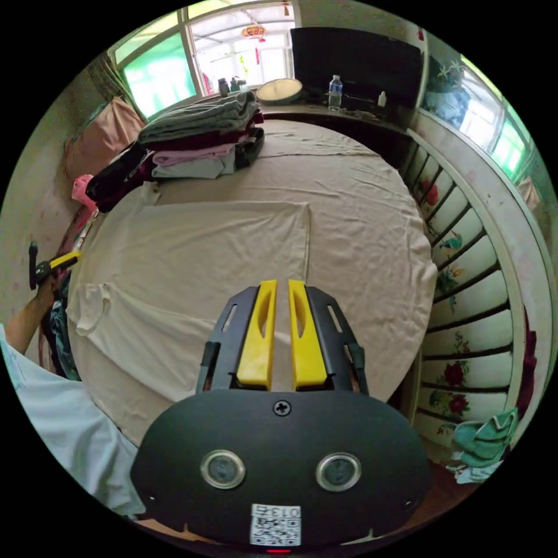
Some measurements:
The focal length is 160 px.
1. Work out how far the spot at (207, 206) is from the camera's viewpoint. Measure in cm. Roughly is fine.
42
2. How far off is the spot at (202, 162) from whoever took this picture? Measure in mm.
448
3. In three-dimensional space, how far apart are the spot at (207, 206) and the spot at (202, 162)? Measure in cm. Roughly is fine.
22
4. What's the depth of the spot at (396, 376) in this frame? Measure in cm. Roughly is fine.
24
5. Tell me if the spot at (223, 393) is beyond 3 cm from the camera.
Yes.
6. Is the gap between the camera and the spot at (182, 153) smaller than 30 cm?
No.
